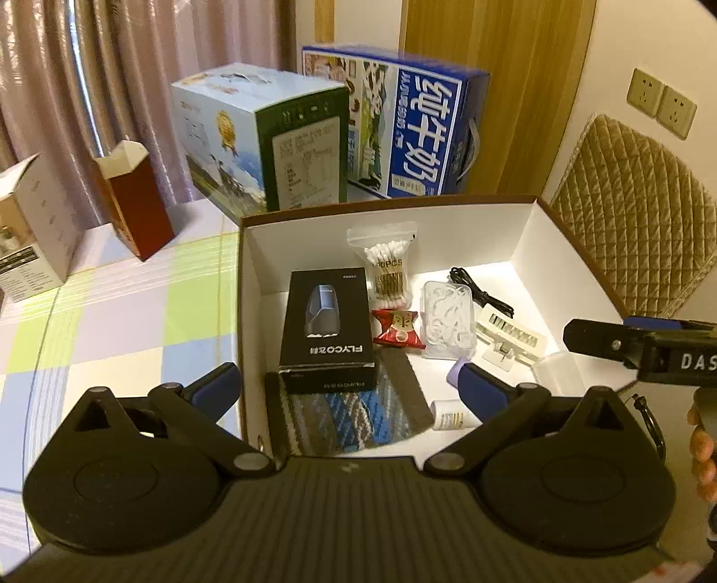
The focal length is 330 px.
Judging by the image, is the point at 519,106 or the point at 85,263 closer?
the point at 85,263

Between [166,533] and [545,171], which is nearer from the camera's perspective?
[166,533]

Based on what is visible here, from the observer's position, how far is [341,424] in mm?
268

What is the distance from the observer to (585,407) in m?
0.069

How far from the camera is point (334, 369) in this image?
0.868 feet

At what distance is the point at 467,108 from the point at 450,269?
208 mm

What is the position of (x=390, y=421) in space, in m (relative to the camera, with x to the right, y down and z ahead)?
(0.034, 0.118, 0.271)

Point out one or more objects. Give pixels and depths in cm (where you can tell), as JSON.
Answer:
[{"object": "red box", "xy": [135, 202], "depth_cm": 36.1}, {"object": "quilted cushion", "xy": [637, 215]}, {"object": "striped cloth", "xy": [350, 417], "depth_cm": 27.3}, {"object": "red packet", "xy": [399, 328], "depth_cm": 32.5}, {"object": "black cable", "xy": [481, 295]}, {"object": "blue milk carton", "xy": [417, 126], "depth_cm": 39.8}]

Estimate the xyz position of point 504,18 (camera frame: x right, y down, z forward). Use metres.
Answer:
(0.278, -0.481, 0.410)

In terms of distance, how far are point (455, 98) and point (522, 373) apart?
1.063ft

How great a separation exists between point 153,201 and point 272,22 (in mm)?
967

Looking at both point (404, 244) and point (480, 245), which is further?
point (480, 245)

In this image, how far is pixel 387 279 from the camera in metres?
0.350

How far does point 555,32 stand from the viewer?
1.459 feet

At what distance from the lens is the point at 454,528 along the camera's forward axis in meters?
0.042

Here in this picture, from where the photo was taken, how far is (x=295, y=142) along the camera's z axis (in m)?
0.334

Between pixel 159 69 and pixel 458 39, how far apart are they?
3.436 ft

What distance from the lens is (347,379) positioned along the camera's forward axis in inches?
10.82
